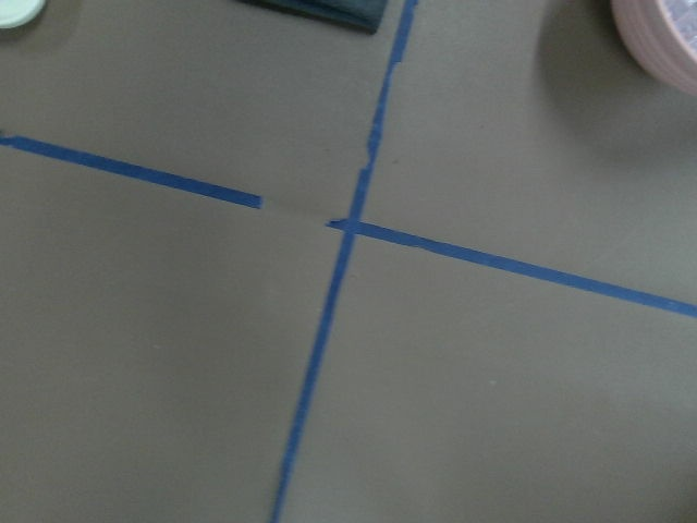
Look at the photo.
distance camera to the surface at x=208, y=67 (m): 0.377
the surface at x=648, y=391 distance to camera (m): 0.422
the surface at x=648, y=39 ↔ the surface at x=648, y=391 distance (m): 0.277
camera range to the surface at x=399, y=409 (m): 0.402
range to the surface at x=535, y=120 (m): 0.403
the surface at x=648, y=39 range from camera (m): 0.343
